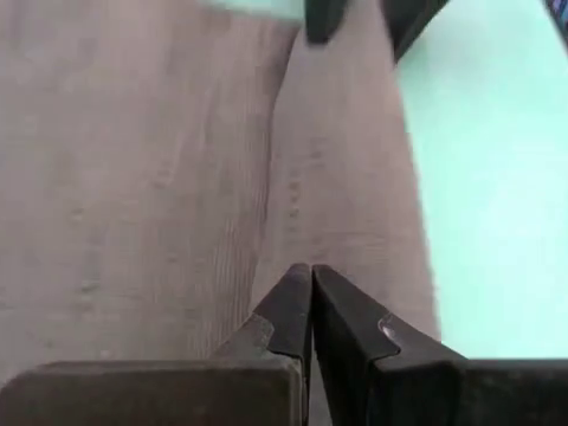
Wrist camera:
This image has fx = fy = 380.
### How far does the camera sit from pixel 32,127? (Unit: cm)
16.2 centimeters

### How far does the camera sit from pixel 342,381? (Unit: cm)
7.4 centimeters

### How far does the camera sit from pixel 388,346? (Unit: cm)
6.2 centimeters

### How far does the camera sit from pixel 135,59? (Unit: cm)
19.1 centimeters

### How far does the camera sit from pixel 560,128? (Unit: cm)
28.5 centimeters

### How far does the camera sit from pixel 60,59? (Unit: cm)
17.9 centimeters

